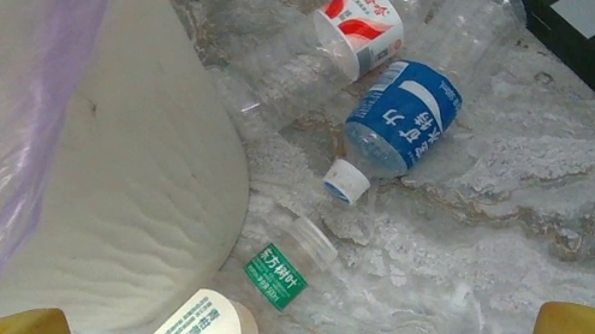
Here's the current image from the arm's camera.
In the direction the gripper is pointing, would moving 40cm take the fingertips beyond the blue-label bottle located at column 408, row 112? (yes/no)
Yes.
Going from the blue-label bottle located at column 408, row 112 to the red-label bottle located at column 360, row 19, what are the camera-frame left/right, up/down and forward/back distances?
Left: 2.7cm, then up: 7.7cm, then forward: 4.7cm.
